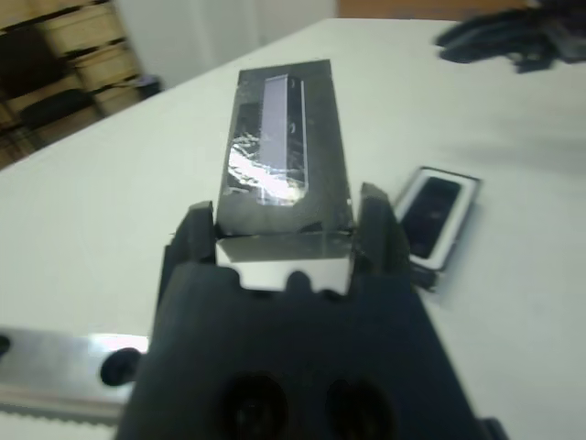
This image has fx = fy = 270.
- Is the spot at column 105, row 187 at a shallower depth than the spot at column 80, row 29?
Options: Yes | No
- Yes
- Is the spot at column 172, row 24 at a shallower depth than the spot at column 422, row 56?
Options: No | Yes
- No
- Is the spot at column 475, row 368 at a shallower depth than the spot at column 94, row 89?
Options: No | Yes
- Yes
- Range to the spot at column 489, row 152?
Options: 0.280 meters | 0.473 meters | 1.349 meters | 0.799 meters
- 0.280 meters
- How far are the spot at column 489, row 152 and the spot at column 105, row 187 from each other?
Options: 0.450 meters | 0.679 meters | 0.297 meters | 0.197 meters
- 0.450 meters
